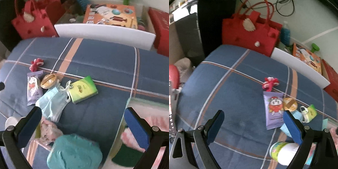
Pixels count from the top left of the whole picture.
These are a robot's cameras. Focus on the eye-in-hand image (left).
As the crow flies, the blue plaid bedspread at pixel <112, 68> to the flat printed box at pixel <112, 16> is twenty-six centimetres.
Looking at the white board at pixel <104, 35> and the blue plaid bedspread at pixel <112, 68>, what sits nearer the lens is the blue plaid bedspread.
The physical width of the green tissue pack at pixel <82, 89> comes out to six centimetres.
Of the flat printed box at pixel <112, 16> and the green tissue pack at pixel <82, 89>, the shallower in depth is the green tissue pack.
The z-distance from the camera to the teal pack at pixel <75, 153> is twelve centimetres.
